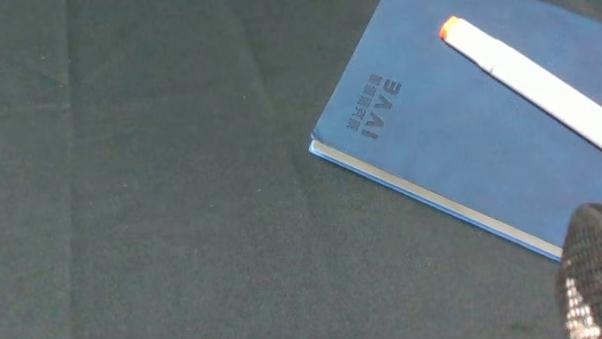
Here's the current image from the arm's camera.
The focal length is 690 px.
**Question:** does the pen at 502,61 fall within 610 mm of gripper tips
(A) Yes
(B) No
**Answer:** A

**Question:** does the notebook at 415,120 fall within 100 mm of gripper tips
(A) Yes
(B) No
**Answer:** B

